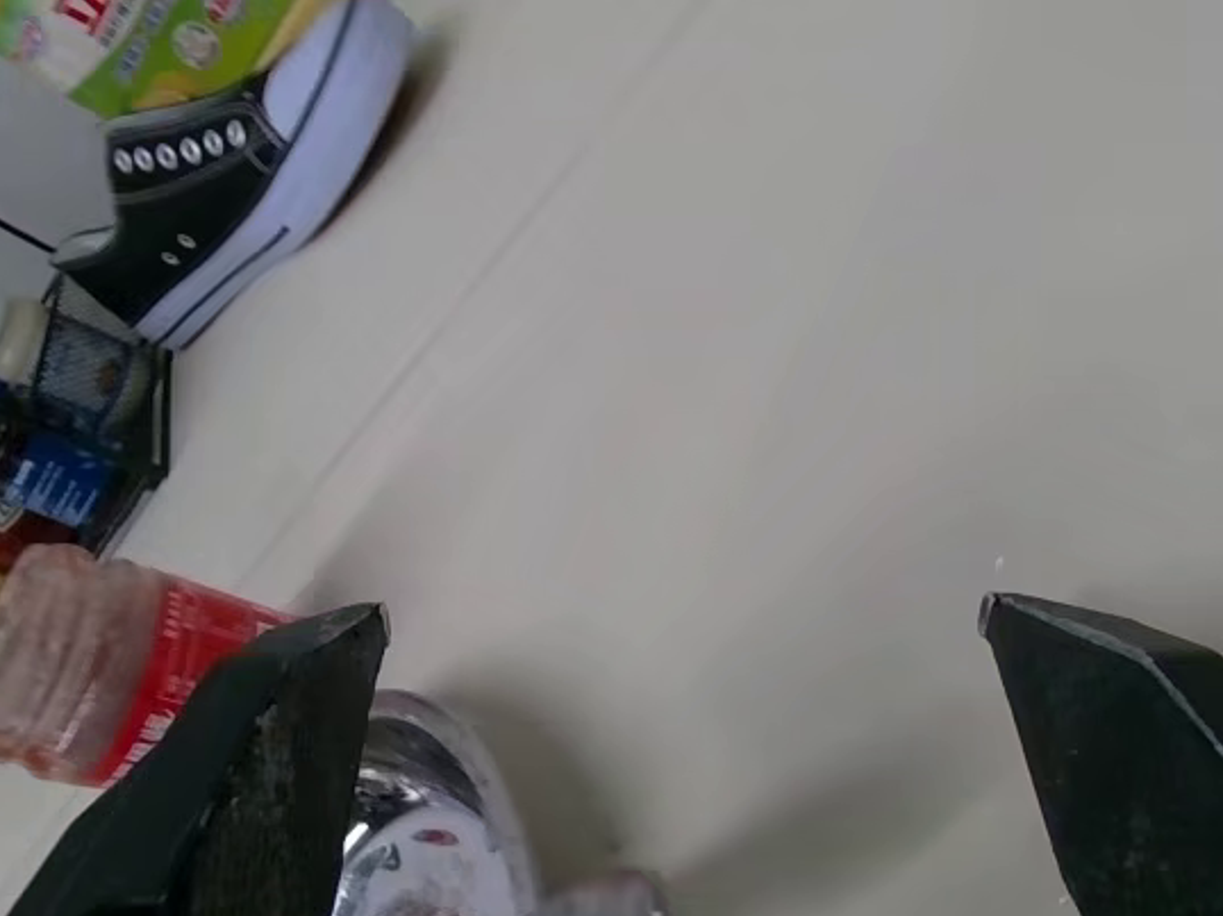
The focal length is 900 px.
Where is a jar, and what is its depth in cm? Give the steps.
Position in the image: (92, 655)
Endpoints: (80, 782), (151, 568)
Size in pixels = sqrt((151 - 80)^2 + (782 - 568)^2) = 225 px
True size ≈ 5.4 cm
Distance = focal length * true size / size in pixels = 900 * 5.4 / 225 = 21.6 cm
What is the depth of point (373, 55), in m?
0.367
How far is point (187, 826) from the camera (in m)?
0.060
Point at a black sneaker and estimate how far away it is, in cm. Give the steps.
Position in the image: (228, 178)
Endpoints: (198, 103), (312, 236)
Size in pixels = sqrt((312 - 198)^2 + (236 - 103)^2) = 175 px
True size ≈ 7.6 cm
Distance = focal length * true size / size in pixels = 900 * 7.6 / 175 = 39.1 cm
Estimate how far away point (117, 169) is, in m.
0.445
